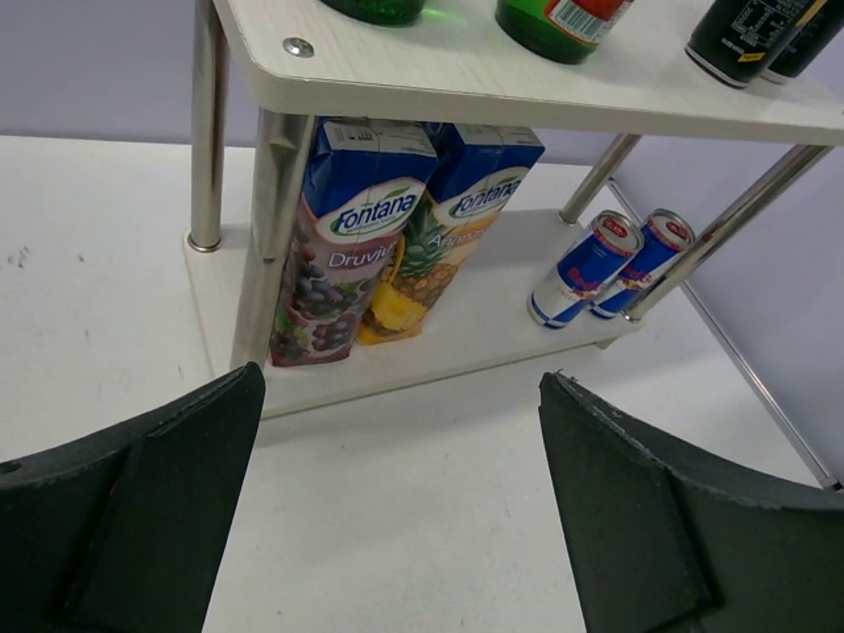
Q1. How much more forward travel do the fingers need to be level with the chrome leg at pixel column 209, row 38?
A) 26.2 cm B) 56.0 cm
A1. A)

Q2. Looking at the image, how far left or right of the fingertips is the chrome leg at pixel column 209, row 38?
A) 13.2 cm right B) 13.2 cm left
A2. B)

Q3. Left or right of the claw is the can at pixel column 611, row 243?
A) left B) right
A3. B)

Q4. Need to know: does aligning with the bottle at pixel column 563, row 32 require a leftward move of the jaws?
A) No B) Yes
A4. A)

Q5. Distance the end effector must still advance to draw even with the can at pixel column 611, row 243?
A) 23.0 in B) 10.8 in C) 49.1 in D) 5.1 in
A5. B)

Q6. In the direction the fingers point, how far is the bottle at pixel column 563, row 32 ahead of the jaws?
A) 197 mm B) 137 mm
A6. A)

